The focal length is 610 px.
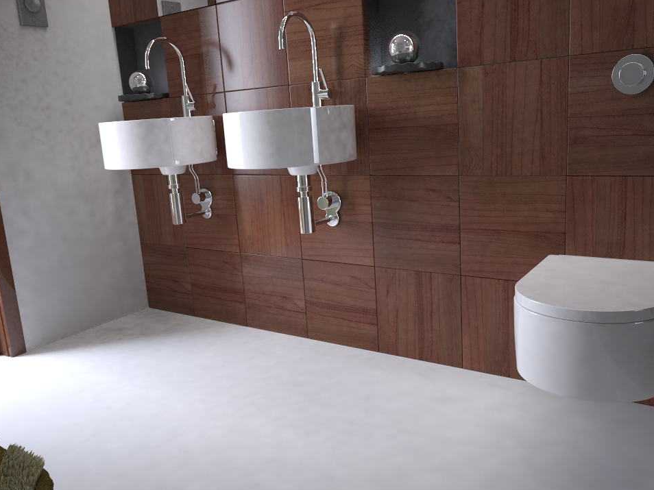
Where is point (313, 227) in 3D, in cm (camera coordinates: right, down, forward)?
(-4, -6, 203)

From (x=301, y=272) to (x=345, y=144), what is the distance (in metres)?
0.65

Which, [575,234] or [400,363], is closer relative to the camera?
[575,234]

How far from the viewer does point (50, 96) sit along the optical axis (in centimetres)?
242

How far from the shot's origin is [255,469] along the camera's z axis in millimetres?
1501

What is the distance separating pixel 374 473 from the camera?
1.45 meters

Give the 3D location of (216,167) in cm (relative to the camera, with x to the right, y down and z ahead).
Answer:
(-44, -31, 244)

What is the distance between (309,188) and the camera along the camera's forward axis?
1.99 meters

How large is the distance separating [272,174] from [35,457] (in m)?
1.62

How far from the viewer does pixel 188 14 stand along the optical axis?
7.73 feet

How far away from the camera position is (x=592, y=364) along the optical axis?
47.7 inches

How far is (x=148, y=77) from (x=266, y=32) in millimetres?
656

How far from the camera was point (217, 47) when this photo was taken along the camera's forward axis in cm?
231

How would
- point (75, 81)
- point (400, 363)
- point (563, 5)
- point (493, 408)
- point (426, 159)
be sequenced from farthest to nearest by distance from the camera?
point (75, 81)
point (400, 363)
point (426, 159)
point (493, 408)
point (563, 5)

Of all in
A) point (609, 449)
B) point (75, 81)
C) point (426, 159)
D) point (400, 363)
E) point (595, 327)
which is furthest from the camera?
point (75, 81)

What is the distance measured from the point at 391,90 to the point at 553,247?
2.28ft

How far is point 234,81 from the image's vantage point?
2.29m

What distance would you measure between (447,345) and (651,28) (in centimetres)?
108

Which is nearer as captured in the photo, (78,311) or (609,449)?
(609,449)

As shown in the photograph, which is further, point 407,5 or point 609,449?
point 407,5

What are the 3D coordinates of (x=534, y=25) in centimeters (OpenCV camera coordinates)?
(56, -59, 165)

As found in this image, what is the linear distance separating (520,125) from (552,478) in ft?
3.07

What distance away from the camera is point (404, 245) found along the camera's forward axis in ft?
6.63
